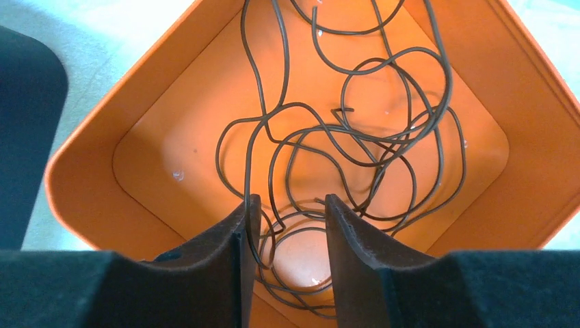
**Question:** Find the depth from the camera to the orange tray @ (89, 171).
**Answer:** 5.2in

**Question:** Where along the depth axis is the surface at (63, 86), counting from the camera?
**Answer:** 5.9in

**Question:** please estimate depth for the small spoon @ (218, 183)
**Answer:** No small spoon in view, so I can't say.

